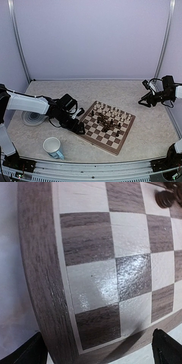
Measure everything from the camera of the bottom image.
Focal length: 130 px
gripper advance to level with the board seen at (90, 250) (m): 0.013
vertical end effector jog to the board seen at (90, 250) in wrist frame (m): 0.065 up
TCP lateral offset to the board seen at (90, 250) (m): 0.006 left
